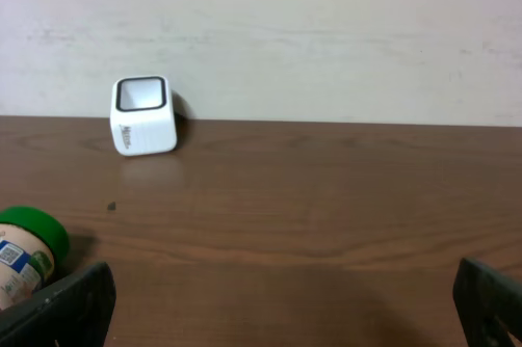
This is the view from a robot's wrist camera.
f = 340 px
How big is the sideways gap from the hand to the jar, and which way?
left: 0.198 m
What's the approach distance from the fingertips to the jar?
0.117 m
